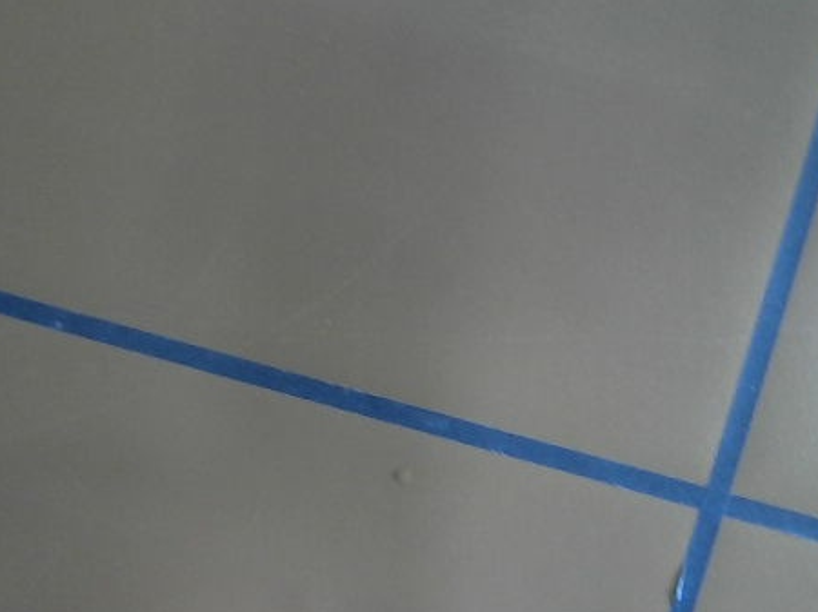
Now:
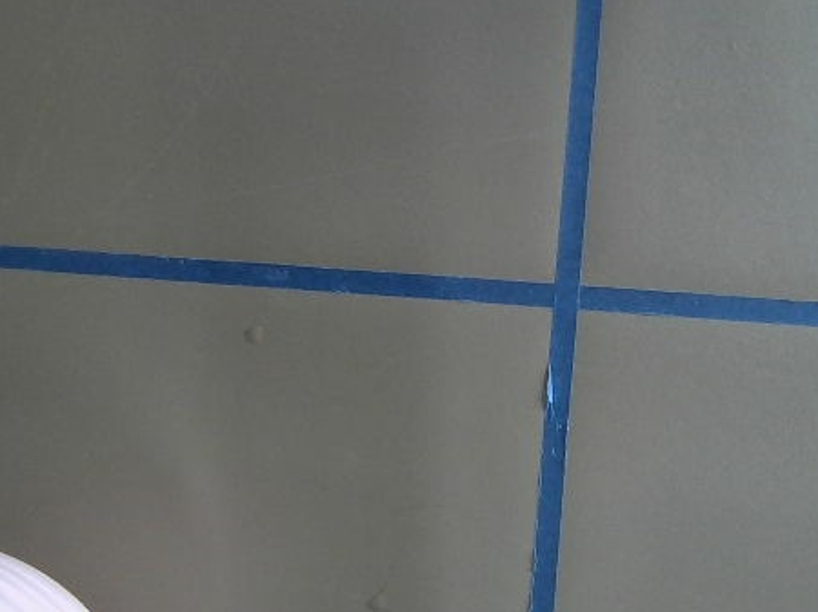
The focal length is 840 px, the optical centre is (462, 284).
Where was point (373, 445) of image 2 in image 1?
[498, 606]
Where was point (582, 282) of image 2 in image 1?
[733, 490]
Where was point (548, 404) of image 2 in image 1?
[675, 599]
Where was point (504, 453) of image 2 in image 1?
out of view
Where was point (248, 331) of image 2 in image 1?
[397, 471]
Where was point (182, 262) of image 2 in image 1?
[346, 391]
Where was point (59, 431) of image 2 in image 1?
[190, 530]
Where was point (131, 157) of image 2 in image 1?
[316, 279]
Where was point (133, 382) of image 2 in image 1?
[274, 497]
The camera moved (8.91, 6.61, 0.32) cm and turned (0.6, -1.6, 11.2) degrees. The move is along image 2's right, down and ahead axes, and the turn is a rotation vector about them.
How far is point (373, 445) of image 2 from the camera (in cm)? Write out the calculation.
In image 1: (498, 606)
Lens distortion: small
Corrected for the turn = (498, 606) rotated by (-0.6, 1.6, -11.2) degrees = (585, 601)
Disparity in x = 585 − 373 = 212 px
Pixels from centre = 585 − 462 = 123 px
Depth = (focal length × move right − pixels from centre × move ahead) / disparity = (840 × 8.91 − 123 × 0.32) / 212 = (7484.4 − 39.36) / 212 = 7445.04 / 212 = 35.1 cm
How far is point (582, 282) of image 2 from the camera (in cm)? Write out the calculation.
In image 1: (733, 490)
Lens distortion: small
Corrected for the turn = (733, 490) rotated by (-0.6, 1.6, -11.2) degrees = (796, 442)
Disparity in x = 796 − 582 = 214 px
Pixels from centre = 796 − 462 = 334 px
Depth = (focal length × move right − pixels from centre × move ahead) / disparity = (840 × 8.91 − 334 × 0.32) / 214 = (7484.4 − 106.88) / 214 = 7377.52 / 214 = 34.5 cm
